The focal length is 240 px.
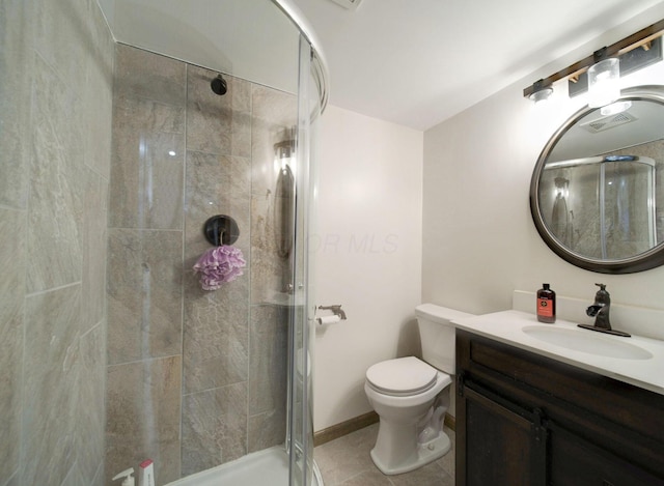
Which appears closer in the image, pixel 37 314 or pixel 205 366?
pixel 37 314

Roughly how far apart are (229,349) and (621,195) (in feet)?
6.14

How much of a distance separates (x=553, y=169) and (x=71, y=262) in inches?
77.5

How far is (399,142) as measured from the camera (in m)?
1.84

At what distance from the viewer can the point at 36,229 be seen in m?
0.54

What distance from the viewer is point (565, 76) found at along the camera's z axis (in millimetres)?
1080

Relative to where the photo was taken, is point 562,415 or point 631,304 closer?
point 562,415

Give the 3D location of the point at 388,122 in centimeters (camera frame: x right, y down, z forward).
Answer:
(42, -89, 179)

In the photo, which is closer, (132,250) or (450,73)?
(132,250)

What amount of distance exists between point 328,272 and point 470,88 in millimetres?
1387

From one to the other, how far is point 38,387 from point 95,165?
668 millimetres

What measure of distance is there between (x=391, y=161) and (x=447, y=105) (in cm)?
48

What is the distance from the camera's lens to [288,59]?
1033 mm

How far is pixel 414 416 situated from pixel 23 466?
1414mm

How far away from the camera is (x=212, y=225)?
112 centimetres

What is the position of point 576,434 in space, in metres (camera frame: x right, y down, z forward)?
(0.75, 0.59, 0.74)

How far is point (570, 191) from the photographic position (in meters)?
1.17

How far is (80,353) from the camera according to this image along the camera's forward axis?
0.75 m

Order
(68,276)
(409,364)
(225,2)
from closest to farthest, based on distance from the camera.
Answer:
1. (68,276)
2. (225,2)
3. (409,364)

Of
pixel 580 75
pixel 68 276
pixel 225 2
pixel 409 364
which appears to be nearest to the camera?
pixel 68 276

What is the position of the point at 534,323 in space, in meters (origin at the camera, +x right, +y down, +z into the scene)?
(0.91, 0.36, 1.09)

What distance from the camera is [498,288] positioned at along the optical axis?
141 centimetres

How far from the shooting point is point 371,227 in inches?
67.7
